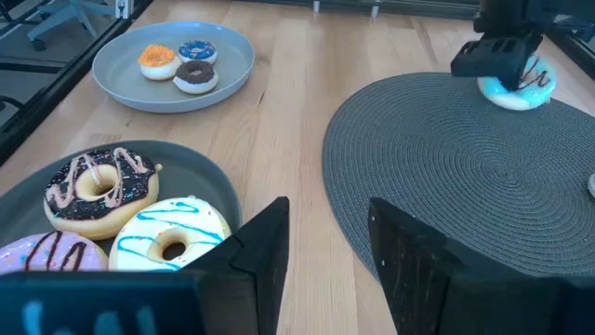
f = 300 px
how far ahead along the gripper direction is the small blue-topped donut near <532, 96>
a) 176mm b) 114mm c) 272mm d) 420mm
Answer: c
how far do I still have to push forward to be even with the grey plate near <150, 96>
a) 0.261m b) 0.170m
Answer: a
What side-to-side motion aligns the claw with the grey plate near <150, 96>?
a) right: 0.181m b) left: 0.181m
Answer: b
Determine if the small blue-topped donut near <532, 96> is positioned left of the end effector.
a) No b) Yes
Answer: a
